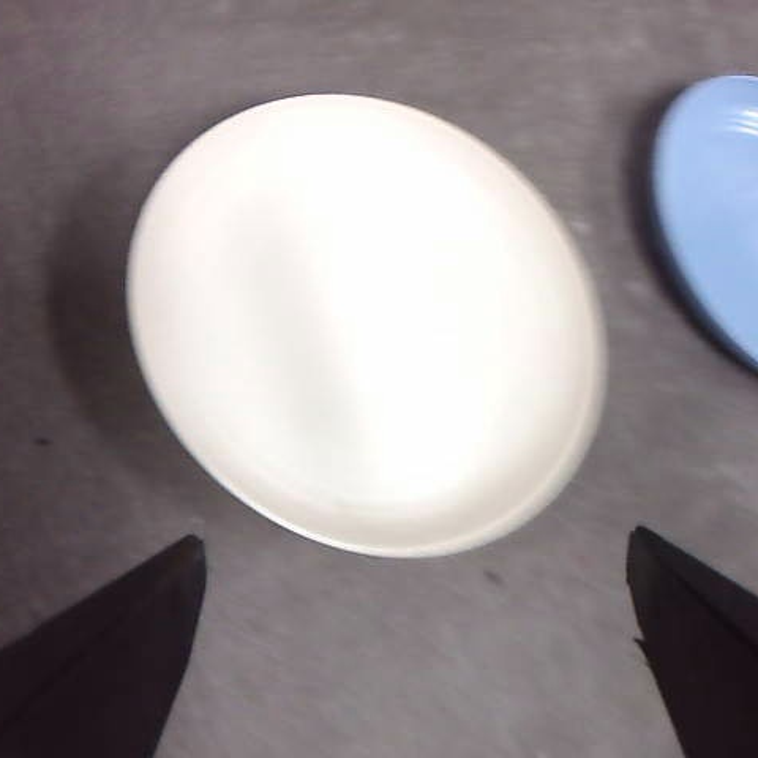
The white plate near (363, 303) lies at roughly 319 mm from the camera.
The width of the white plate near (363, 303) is 204 mm.
